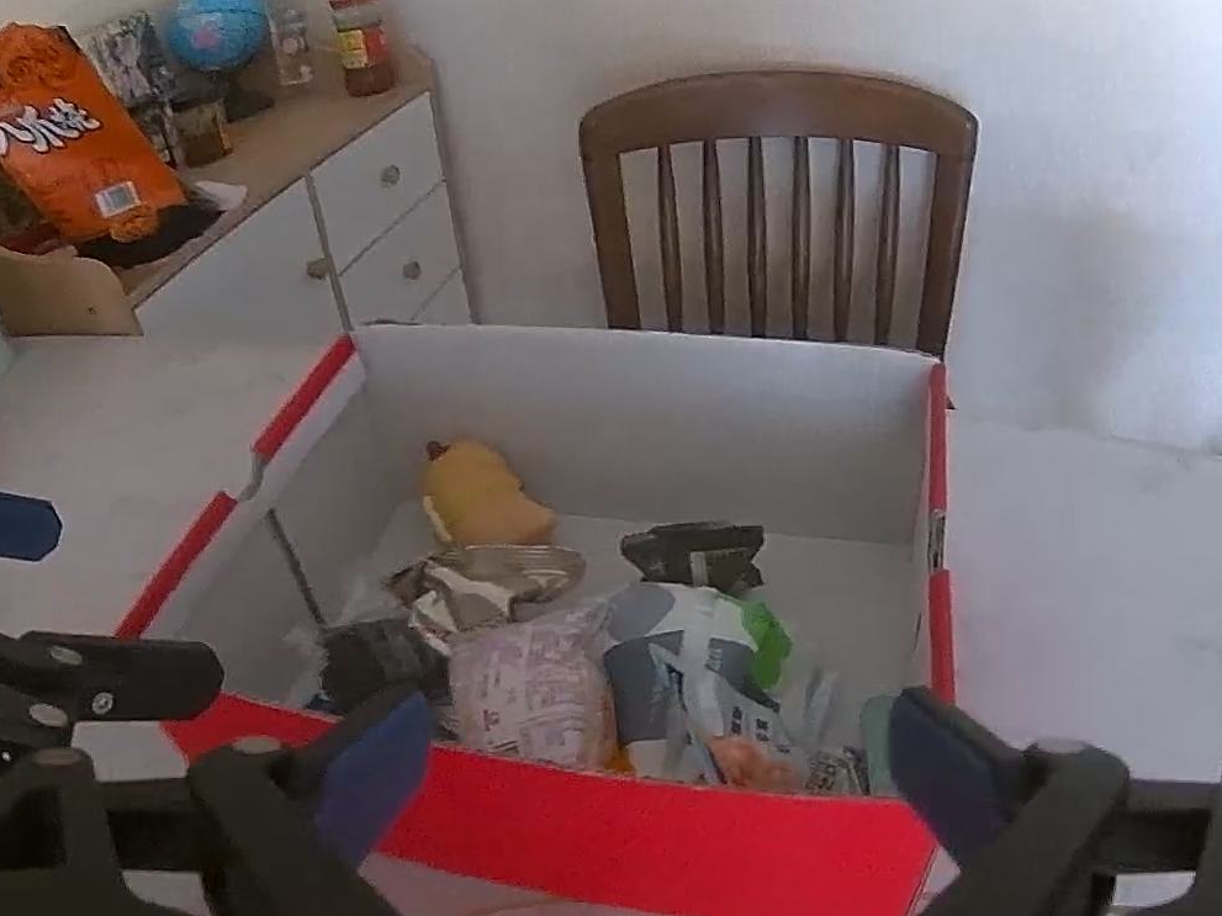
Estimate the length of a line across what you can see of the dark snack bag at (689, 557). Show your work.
Actual span: about 5.3 cm
Edge pixels: (624, 556), (756, 560)
Apparent span = sqrt((756 - 624)^2 + (560 - 556)^2) = 132 px
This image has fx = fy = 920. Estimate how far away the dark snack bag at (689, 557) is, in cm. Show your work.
Depth = focal length * actual span / apparent span = 920 * 5.3 / 132 = 36.9 cm
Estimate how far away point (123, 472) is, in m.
0.527
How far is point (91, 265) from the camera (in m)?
0.640
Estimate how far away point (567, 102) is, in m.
1.087
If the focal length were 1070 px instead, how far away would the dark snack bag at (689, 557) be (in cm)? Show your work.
Depth = focal length * actual span / apparent span = 1070 * 5.3 / 132 = 43.0 cm
